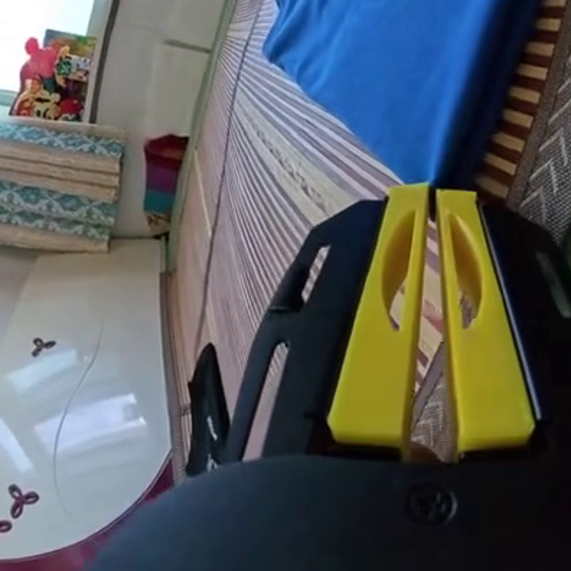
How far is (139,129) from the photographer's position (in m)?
2.522

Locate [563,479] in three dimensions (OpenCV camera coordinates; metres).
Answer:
(0.037, 0.031, 0.047)

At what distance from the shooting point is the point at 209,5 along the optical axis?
7.014 ft

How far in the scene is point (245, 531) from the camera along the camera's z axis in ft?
0.180

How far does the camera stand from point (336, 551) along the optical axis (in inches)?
1.99

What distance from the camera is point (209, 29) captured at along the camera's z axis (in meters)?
2.227

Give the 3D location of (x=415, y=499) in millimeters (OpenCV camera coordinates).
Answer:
(16, 32, 53)

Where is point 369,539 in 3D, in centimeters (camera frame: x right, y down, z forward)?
(0.9, 3.5, 5.0)

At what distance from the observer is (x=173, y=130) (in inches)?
101.08

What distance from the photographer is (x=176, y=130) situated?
2573mm

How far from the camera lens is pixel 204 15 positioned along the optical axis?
2171 mm

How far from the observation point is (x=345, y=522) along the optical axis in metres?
0.053
